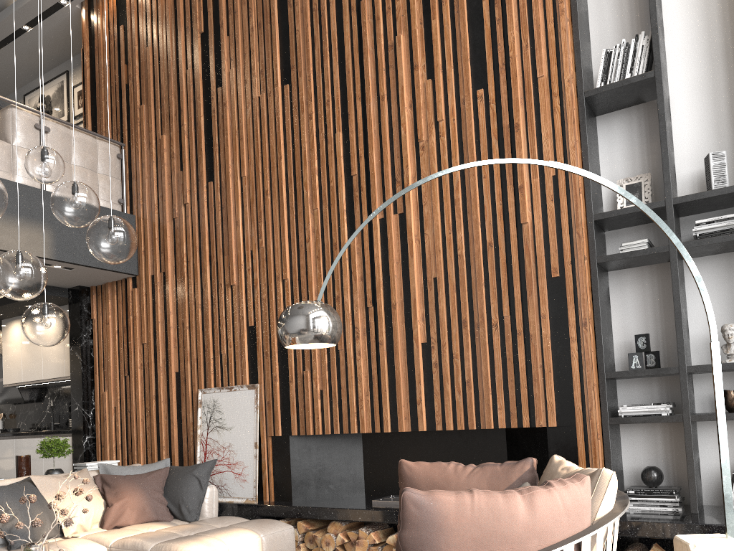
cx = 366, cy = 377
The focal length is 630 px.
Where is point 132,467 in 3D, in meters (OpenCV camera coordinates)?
(-1.97, 0.75, 5.28)

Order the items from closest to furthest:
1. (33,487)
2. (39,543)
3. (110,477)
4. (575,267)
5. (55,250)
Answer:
(39,543), (575,267), (33,487), (110,477), (55,250)

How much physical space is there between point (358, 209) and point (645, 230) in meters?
2.06

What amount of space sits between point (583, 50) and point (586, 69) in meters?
0.12

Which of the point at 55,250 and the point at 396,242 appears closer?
the point at 396,242

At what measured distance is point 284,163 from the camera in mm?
5263

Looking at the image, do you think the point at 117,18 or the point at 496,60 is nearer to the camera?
the point at 496,60

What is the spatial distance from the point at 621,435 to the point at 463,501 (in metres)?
2.55

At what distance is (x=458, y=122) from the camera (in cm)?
442

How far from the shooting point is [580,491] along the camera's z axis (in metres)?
2.27

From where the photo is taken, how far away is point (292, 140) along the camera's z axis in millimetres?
5231

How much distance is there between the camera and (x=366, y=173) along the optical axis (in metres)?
4.81

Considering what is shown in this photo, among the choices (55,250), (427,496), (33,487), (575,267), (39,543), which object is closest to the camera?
(427,496)

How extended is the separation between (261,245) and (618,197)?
9.27 ft

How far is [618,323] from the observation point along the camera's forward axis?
4.27 metres

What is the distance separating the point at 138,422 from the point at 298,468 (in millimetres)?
1966

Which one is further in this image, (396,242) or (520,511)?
(396,242)

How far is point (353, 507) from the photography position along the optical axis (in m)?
4.68

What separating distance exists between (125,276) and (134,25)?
100.0 inches

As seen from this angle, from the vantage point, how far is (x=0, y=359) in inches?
308

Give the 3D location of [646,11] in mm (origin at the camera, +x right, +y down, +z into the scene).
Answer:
(1882, -2462, 4218)

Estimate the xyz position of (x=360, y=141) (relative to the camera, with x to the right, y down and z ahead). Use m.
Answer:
(-0.05, -1.81, 4.82)

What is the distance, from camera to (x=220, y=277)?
18.4 feet
